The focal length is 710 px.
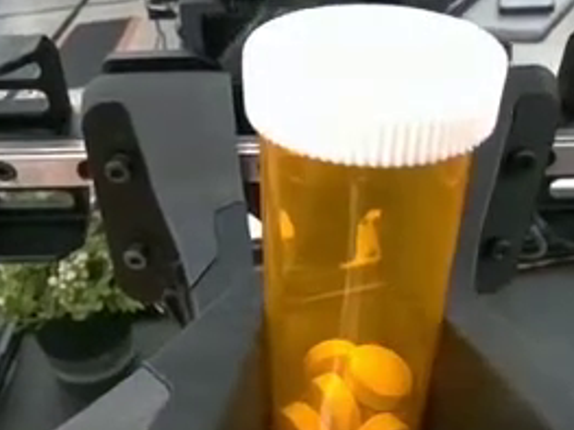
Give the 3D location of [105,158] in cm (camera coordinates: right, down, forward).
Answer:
(-3.6, -1.1, 13.9)

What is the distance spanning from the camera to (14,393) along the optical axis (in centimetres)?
55.4

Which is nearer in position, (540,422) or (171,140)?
(540,422)

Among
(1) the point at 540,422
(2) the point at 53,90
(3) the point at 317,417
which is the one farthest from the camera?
(2) the point at 53,90

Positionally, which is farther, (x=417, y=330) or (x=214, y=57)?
(x=214, y=57)

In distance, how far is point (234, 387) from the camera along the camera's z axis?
0.074m

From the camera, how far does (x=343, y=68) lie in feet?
0.225

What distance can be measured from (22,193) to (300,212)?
12.2 cm

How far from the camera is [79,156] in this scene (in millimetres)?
155

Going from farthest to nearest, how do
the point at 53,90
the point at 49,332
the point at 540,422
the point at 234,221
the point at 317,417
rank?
1. the point at 49,332
2. the point at 53,90
3. the point at 234,221
4. the point at 317,417
5. the point at 540,422

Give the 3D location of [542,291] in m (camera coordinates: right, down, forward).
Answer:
(0.214, 0.064, 0.598)

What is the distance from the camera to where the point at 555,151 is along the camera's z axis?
0.159m

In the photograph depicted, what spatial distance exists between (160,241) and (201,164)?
0.027 meters

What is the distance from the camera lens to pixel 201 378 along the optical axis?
7.4 centimetres

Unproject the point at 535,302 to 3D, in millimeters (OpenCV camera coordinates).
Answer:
(205, 72, 587)

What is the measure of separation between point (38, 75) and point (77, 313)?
33.6cm

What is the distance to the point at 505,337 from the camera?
0.275 ft

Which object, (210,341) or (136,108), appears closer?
(210,341)

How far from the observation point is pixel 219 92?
13.3 centimetres

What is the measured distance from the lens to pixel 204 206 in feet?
0.421

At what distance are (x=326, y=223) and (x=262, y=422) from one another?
0.035m

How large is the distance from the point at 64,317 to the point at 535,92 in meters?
0.450

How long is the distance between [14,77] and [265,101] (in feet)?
0.310
